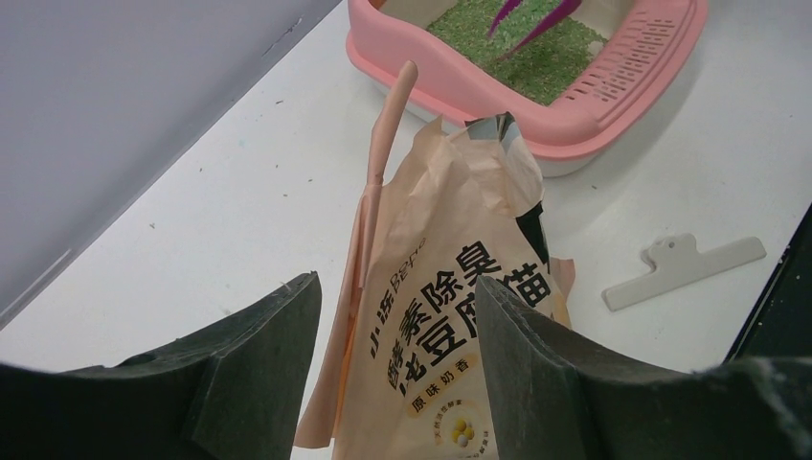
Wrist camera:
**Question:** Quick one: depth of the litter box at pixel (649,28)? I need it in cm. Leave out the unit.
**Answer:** 41.7

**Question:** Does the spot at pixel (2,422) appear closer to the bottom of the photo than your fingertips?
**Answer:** yes

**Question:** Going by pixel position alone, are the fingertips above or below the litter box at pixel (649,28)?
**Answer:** below

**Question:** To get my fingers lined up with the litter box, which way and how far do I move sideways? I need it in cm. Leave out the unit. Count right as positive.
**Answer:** 24.2

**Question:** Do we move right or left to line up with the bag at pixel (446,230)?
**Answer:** right

